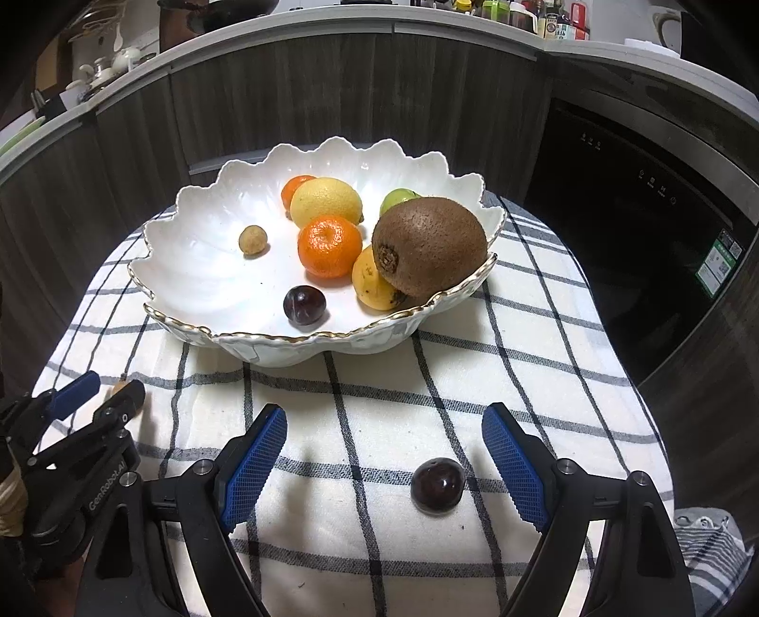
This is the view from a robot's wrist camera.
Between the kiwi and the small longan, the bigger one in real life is the kiwi.
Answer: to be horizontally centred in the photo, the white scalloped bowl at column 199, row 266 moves right.
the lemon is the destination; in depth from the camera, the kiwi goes farther
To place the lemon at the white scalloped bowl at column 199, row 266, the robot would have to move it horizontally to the left in the image.
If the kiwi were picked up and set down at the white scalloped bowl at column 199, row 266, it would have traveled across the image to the left.
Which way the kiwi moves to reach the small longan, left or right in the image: left.
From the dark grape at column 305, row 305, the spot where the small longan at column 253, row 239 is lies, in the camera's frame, 6 centimeters left, 6 centimeters up and 5 centimeters forward.
